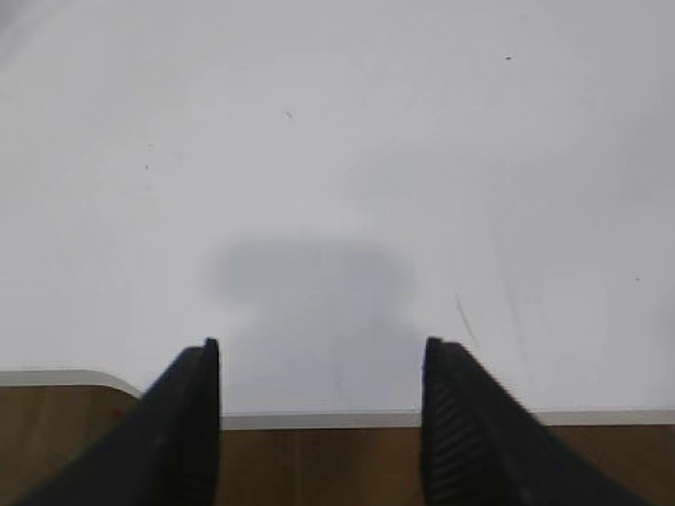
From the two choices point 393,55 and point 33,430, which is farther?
point 33,430

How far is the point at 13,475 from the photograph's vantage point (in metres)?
1.156

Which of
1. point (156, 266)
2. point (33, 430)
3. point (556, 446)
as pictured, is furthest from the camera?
point (33, 430)

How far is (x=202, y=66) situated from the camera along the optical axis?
0.475 meters

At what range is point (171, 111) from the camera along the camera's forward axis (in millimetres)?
449

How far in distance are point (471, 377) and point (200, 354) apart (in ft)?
0.136

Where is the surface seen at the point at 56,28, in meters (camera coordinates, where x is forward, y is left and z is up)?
(0.502, 0.201, 0.161)

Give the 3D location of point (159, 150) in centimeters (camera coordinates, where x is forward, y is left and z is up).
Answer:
(42.9, 10.9, 6.3)

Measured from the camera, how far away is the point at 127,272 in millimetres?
375

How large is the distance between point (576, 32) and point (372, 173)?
7.77 inches

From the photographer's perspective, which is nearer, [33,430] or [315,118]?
[315,118]

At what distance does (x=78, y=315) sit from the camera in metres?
0.360

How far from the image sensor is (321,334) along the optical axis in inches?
13.88

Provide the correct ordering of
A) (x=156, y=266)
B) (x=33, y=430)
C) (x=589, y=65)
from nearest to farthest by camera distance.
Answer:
(x=156, y=266)
(x=589, y=65)
(x=33, y=430)

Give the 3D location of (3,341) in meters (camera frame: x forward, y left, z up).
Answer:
(0.351, 0.166, -0.044)

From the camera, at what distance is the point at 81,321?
35.8 centimetres

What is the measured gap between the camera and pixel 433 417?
11.0cm

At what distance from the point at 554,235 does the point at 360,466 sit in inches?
35.17

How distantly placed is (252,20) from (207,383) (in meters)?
0.443

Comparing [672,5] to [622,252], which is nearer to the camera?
[622,252]

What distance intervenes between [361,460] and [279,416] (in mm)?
923

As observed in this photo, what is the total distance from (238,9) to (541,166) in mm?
249

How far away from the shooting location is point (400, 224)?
1.290ft
